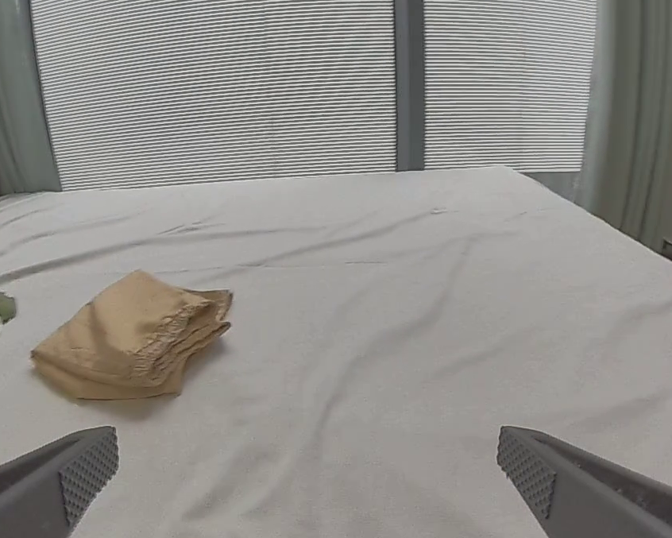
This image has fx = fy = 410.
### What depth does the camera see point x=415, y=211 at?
Approximately 101.3 centimetres.

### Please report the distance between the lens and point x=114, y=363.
The depth is 45.3 centimetres.

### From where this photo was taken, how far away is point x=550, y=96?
Roughly 135.8 centimetres from the viewpoint.

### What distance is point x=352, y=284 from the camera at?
About 70.9 centimetres.

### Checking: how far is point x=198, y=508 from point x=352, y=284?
About 44.3 centimetres.

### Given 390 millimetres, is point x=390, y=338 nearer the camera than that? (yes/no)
no

